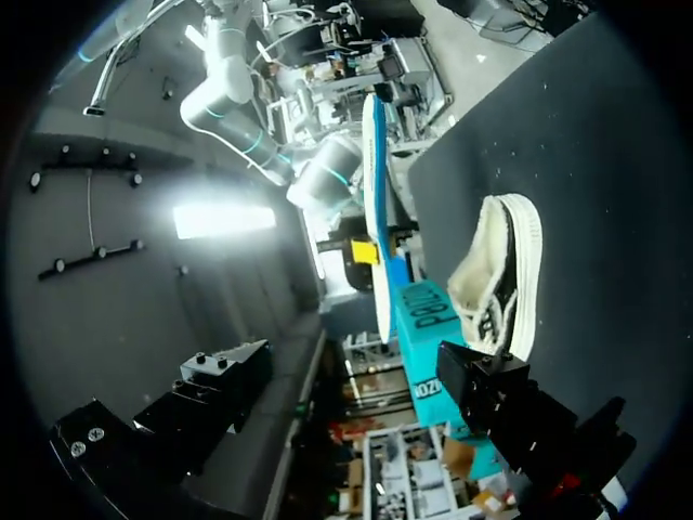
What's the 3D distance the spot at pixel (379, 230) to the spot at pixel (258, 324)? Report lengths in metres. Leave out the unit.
4.218

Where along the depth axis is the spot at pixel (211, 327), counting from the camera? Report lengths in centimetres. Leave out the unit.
267.7

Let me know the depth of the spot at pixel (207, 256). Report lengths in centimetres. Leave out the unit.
282.3

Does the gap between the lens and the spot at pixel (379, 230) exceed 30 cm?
no

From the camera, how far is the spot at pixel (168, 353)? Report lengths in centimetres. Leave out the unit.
184.2

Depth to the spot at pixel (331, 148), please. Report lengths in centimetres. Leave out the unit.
41.3

